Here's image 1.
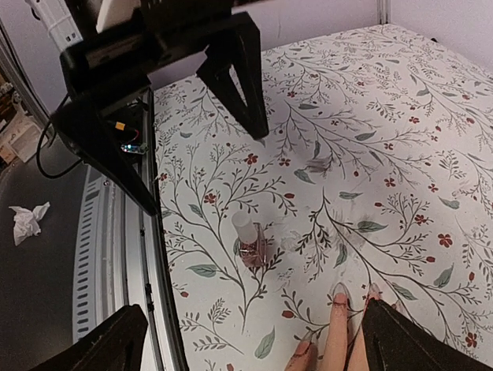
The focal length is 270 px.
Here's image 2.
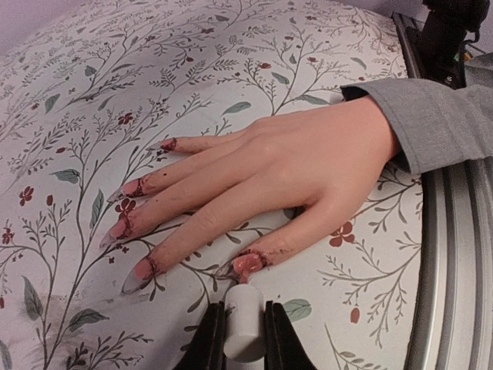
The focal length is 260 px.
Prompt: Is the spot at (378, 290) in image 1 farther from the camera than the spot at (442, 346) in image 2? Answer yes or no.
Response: yes

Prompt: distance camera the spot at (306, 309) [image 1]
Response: 216 mm

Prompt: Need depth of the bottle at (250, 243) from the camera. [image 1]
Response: 234 mm

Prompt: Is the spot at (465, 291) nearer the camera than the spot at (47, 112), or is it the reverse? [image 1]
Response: the spot at (465, 291)

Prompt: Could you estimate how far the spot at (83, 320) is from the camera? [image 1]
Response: 244 mm

